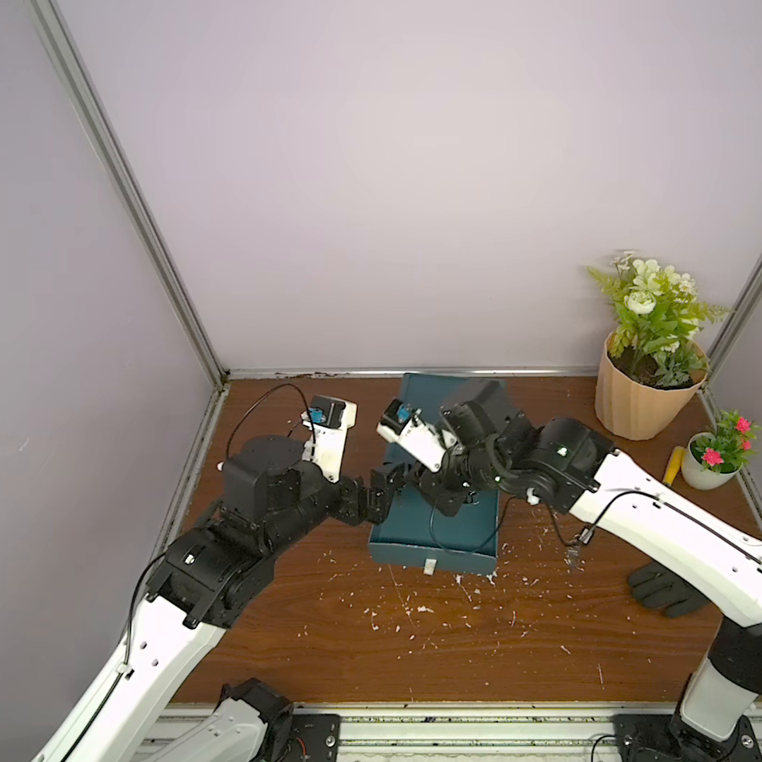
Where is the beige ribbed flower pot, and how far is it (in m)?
(629, 409), 1.016 m
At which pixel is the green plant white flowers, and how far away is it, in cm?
(659, 310), 91.4 cm
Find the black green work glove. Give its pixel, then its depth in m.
(653, 579), 0.894 m
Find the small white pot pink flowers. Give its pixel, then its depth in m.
(709, 463), 0.932 m
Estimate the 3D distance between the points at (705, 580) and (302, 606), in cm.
66.4
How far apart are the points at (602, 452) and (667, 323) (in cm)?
54.5
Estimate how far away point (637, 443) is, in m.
1.094
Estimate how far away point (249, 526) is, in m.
0.473
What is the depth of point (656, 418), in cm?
102.9
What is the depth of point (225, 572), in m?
0.445
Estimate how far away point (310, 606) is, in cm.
88.7
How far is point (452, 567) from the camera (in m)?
0.734
